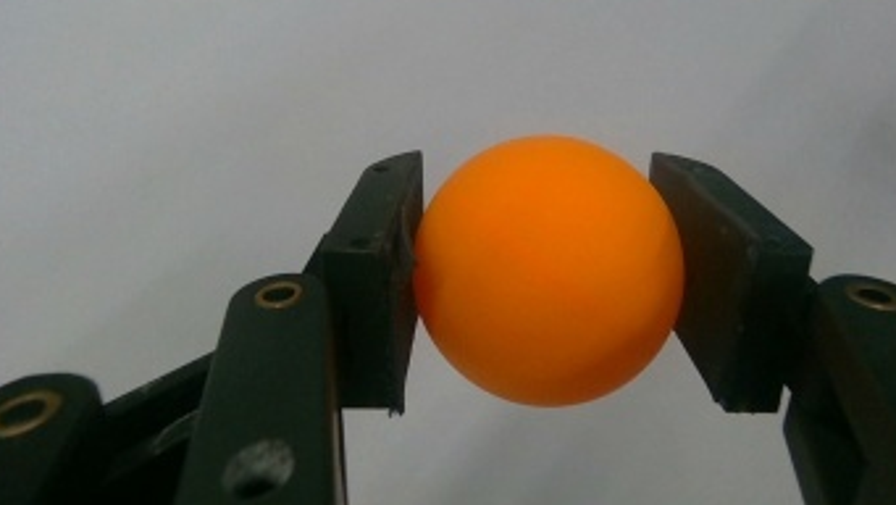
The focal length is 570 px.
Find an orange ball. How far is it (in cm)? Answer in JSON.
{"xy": [550, 274], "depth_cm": 8.0}
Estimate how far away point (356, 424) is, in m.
0.17
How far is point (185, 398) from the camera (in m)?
0.07
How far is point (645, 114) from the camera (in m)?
0.25
